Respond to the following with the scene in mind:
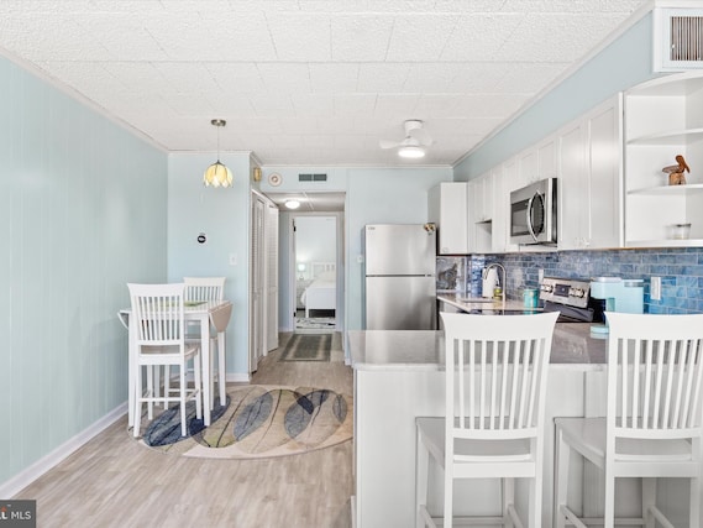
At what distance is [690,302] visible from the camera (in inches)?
83.2

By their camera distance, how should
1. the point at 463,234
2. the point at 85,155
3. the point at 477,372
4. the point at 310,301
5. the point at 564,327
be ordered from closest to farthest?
the point at 477,372, the point at 564,327, the point at 85,155, the point at 463,234, the point at 310,301

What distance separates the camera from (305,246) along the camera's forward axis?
10605 millimetres

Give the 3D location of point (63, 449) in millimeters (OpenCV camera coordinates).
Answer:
(-1827, 1176, 2955)

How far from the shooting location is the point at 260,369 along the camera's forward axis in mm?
5417

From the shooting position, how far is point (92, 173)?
3347 millimetres

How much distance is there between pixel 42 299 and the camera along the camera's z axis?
2756 millimetres

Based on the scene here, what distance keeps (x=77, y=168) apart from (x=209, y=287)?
1.74 m

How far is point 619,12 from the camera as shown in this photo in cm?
214

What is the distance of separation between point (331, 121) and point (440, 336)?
2.17 metres

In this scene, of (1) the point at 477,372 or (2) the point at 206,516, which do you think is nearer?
(1) the point at 477,372

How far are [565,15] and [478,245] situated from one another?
8.40ft

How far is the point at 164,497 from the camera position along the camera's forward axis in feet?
8.21

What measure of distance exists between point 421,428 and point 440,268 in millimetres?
3642

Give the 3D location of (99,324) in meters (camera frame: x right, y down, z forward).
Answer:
(-1.86, 0.45, 3.43)

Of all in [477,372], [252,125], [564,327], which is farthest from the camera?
[252,125]

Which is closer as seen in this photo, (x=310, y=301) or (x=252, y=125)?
(x=252, y=125)

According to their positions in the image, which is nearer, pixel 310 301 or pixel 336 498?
pixel 336 498

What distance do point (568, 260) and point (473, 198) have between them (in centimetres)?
146

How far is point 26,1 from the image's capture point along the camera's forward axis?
2026mm

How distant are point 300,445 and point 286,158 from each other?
3174 mm

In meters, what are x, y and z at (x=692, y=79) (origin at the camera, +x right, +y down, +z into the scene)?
(1.43, -0.77, 1.99)

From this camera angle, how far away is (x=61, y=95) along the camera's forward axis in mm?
2974
